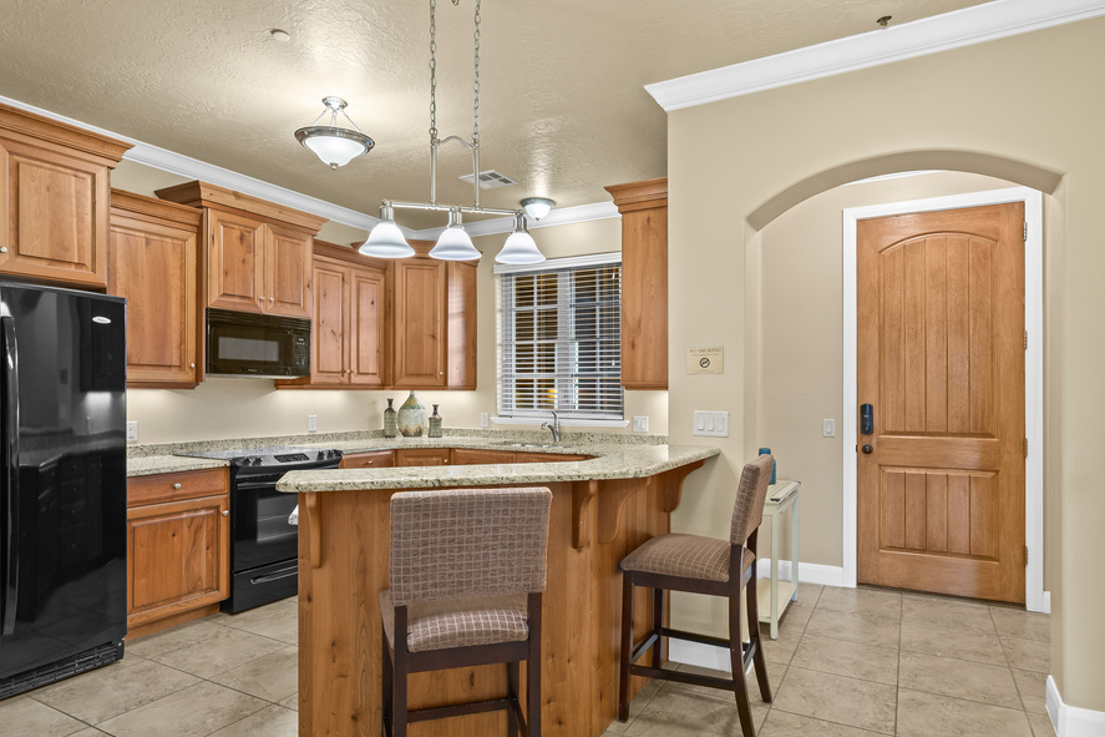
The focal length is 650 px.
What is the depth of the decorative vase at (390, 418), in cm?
557.0
